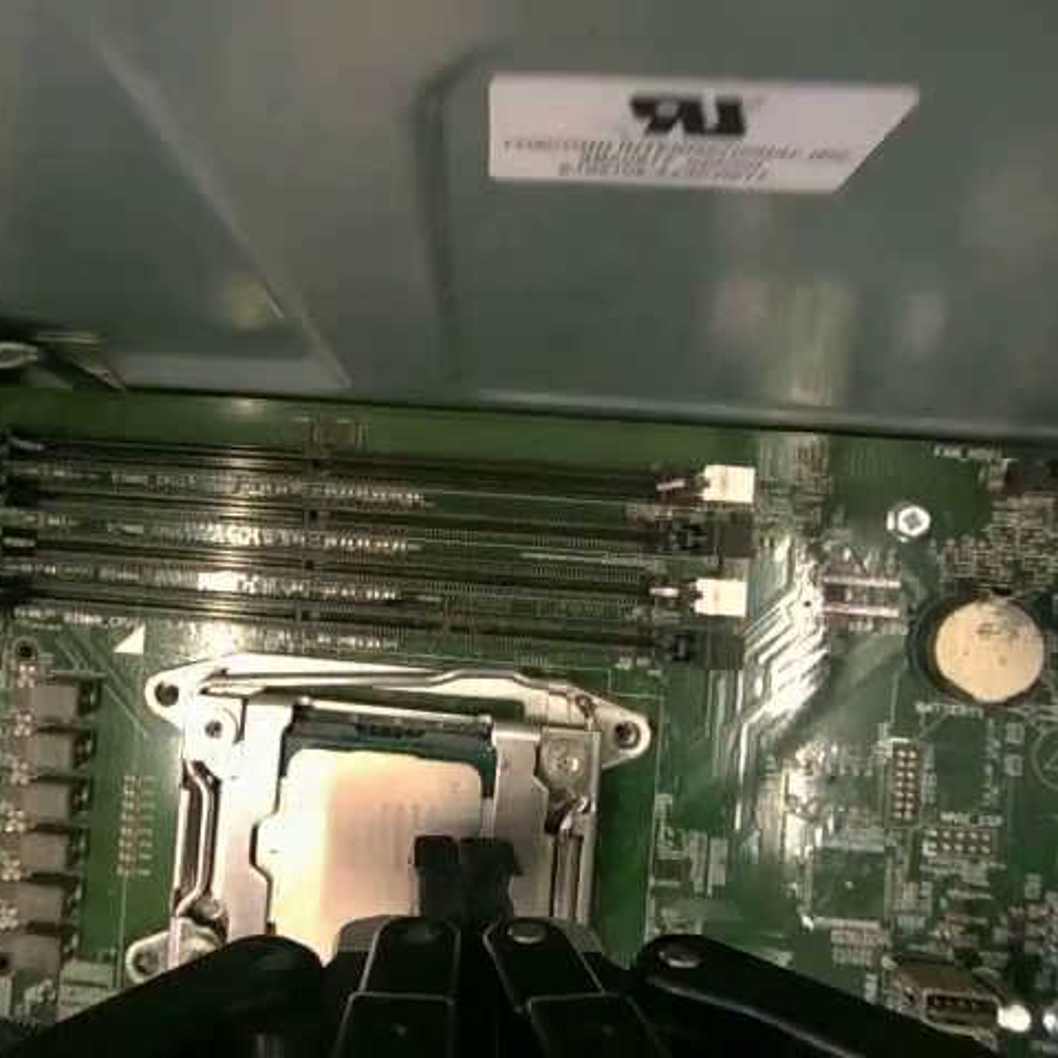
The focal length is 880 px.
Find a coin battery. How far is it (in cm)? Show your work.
Pixel: (986, 644)
Edge pixels: (952, 613), (1028, 690)
Apparent size = √((1028 − 952)² + (690 − 613)²) = 108 px
Physical size ≈ 2.0 cm
Depth = focal length × physical size / apparent size = 880 × 2.0 / 108 = 16.3 cm
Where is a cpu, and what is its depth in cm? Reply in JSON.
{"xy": [347, 814], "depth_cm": 17.3}
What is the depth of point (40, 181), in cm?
9.2
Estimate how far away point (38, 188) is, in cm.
9.4
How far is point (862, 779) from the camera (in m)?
0.173
